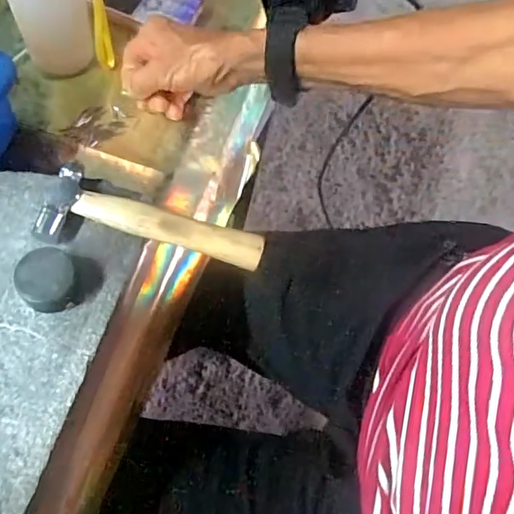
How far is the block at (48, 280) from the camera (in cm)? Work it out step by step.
Edges: (45, 246), (45, 313)
Real span ≈ 4.3 cm
Span in the image = 313 - 246 = 67 px
Focal length ≈ 510 px
Distance = focal length × real span / span in the image = 510 × 4.3 / 67 = 32.7 cm
